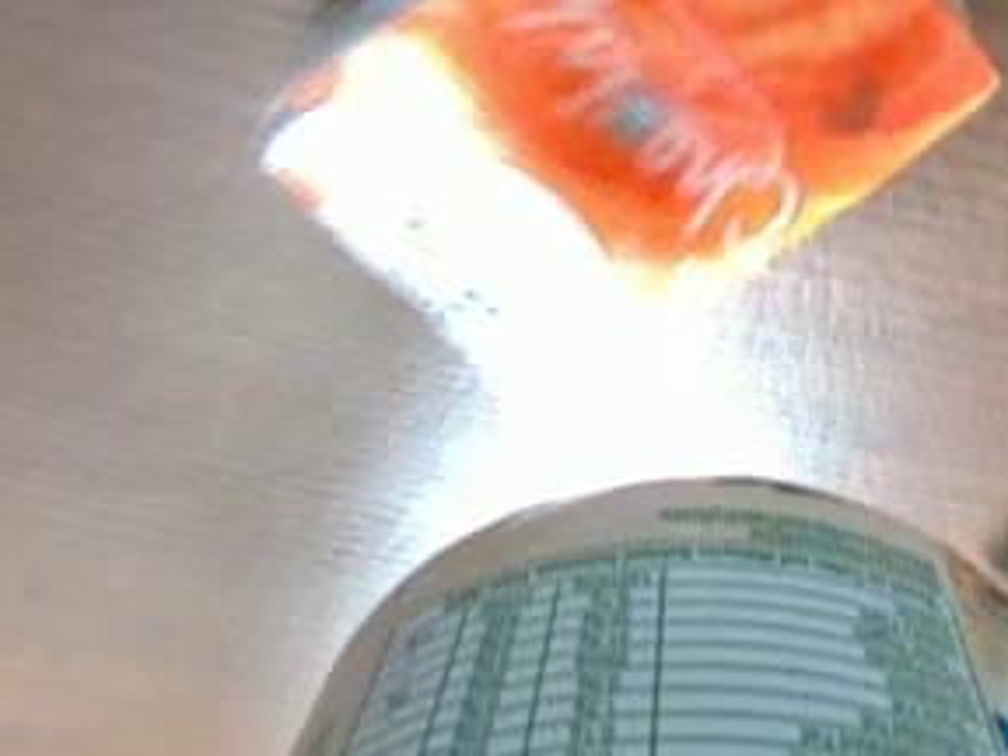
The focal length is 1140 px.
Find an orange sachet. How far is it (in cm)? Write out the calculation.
Pixel: (642, 68)
Opposite edges: (279, 111), (996, 81)
Size in pixels = √((996 − 279)² + (111 − 81)²) = 718 px
True size ≈ 8.3 cm
Distance from the camera = focal length × true size ÷ size in pixels = 1140 × 8.3 ÷ 718 = 13.2 cm
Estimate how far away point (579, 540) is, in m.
0.09
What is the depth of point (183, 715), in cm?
23.4
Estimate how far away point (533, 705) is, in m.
0.07
